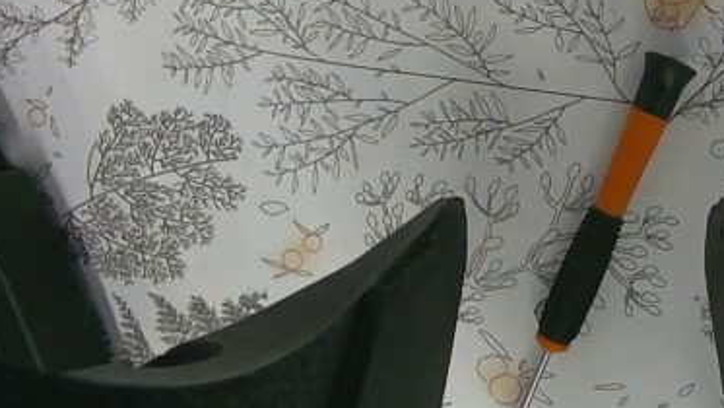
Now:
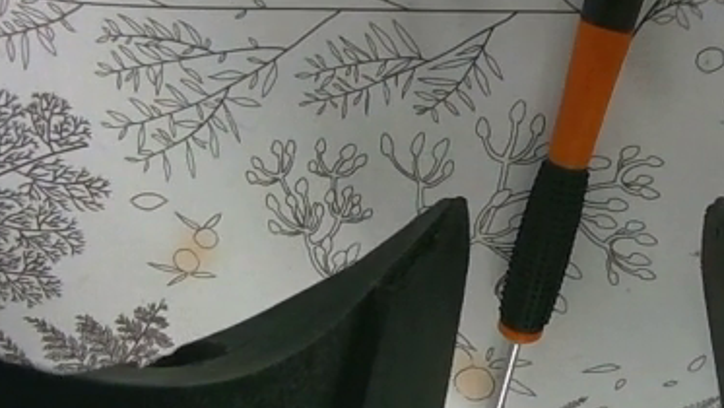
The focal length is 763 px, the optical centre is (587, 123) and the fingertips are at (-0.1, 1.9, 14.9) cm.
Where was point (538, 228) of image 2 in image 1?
[577, 262]
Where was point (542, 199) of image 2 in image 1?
[584, 239]
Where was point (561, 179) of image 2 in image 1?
[602, 224]
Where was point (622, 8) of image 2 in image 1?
[663, 102]
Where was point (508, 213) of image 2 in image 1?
[554, 249]
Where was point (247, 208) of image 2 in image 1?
[351, 222]
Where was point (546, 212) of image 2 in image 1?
[585, 250]
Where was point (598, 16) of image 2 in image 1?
[646, 105]
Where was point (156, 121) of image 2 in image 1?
[295, 146]
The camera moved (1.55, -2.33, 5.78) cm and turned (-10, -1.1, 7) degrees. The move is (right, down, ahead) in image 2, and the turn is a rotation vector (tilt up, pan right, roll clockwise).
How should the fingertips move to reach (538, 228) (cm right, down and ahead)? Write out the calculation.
In image 1: (577, 262)
Lens distortion: small
Corrected for the turn = (577, 262) rotated by (10, 1.1, -7) degrees = (600, 127)
Parallax in y = 127 - 228 = -101 px
Pixels from centre = 127 - 123 = 4 px
Depth = (focal length · move down - pixels from centre · move ahead) / parallax = (763 · (-2.33) - 4 · 5.78) / (-101) = (-1777.79 - 23.12) / (-101) = -1800.91 / (-101) = 17.8 cm
Right of the camera = (x - centre x) · depth / focal length = (538 - 587) · 17.8 / 763 = -1.1 cm
Down from the camera = (y - centre y) · depth / focal length = (228 - 123) · 17.8 / 763 = 2.4 cm
Offset = (right, down, depth) - fingertips = (-1.1, 2.4, 17.8) - (-0.1, 1.9, 14.9) = (-1.0, 0.5, 2.9) cm
Between the fingers? no
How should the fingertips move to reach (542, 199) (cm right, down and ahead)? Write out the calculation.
In image 1: (584, 239)
Lens distortion: small
Corrected for the turn = (584, 239) rotated by (10, 1.1, -7) degrees = (605, 104)
Parallax in y = 104 - 199 = -95 px
Pixels from centre = 104 - 123 = -19 px
Depth = (focal length · move down - pixels from centre · move ahead) / parallax = (763 · (-2.33) - (-19) · 5.78) / (-95) = (-1777.79 - (-109.82)) / (-95) = -1667.97 / (-95) = 17.6 cm
Right of the camera = (x - centre x) · depth / focal length = (542 - 587) · 17.6 / 763 = -1.0 cm
Down from the camera = (y - centre y) · depth / focal length = (199 - 123) · 17.6 / 763 = 1.8 cm
Offset = (right, down, depth) - fingertips = (-1.0, 1.8, 17.6) - (-0.1, 1.9, 14.9) = (-0.9, -0.1, 2.7) cm
Between the fingers? no
